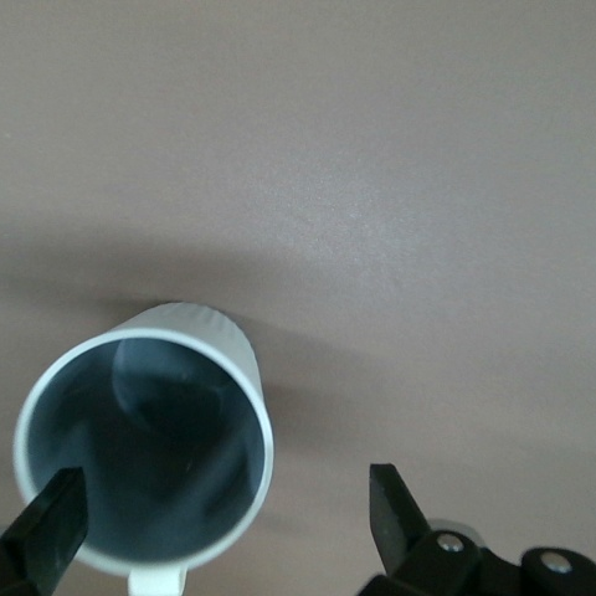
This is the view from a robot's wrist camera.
Query: you're the gripper. is the cup at pixel (153, 406) less than 20 cm from your fingertips?
Options: No | Yes
Result: Yes
